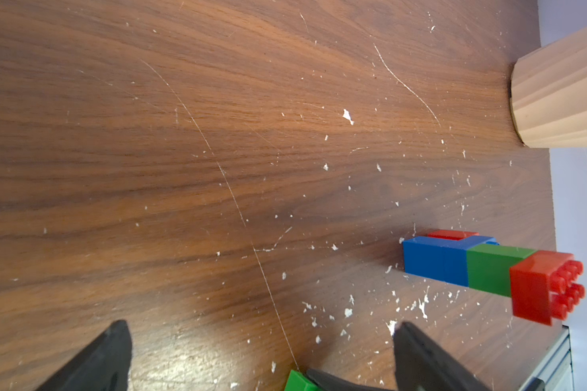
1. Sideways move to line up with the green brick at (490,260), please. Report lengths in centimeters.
About 19.1 cm right, I think.
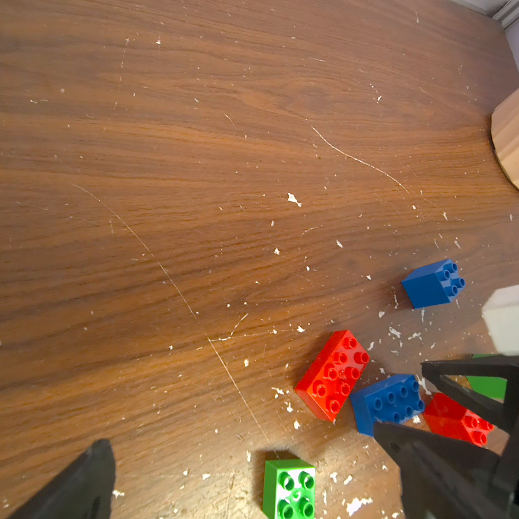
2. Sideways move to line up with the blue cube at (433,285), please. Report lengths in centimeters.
About 17.6 cm right, I think.
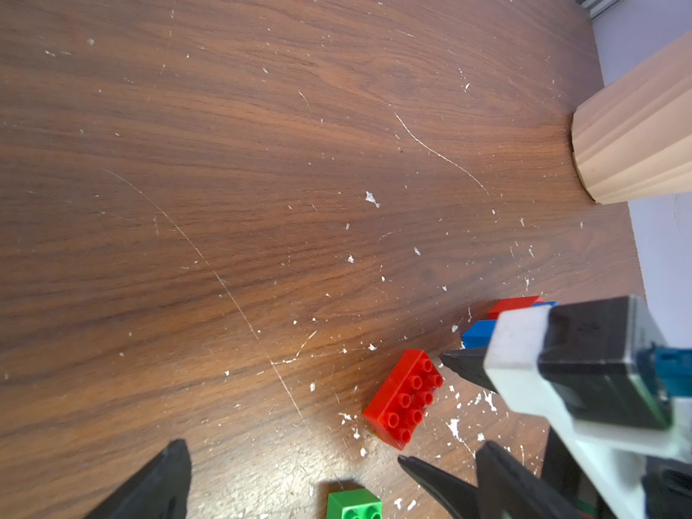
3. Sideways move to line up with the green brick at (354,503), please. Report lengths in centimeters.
About 1.6 cm right, I think.
